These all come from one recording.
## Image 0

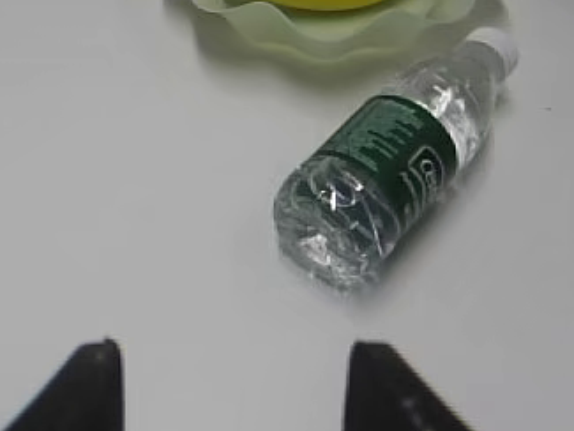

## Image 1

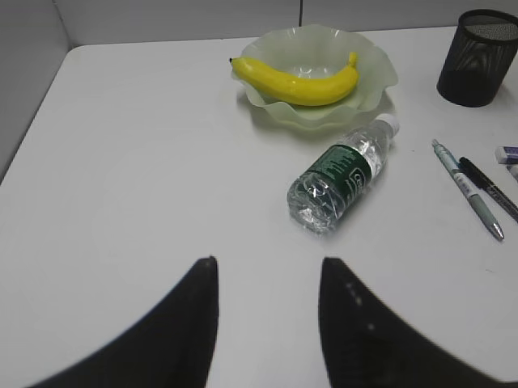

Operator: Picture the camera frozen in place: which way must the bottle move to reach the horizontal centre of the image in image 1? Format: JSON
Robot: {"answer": "left"}
